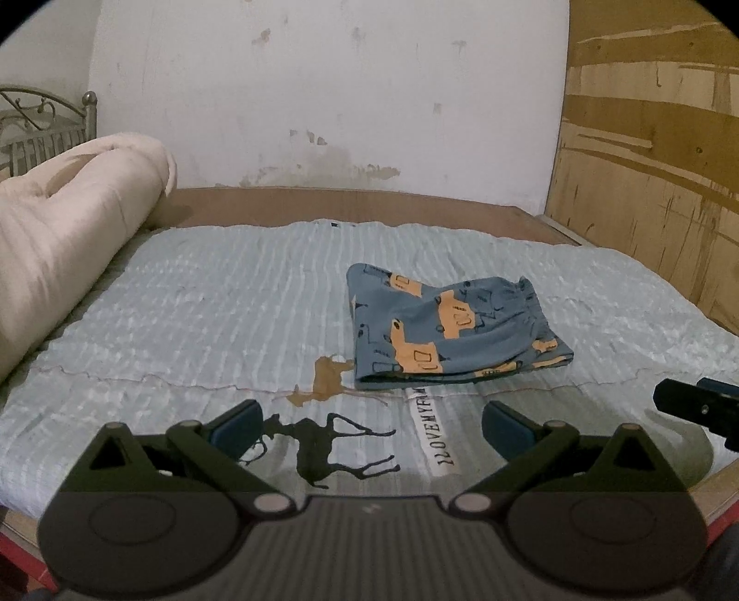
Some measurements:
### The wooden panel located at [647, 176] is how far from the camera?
Estimated at 79.7 centimeters.

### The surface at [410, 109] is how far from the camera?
Estimated at 124.9 centimeters.

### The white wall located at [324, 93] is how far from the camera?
Estimated at 119.1 centimeters.

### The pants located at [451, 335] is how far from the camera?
Estimated at 33.3 centimeters.

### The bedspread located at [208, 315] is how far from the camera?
Estimated at 37.3 centimeters.

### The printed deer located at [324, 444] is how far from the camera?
Estimated at 22.0 centimeters.

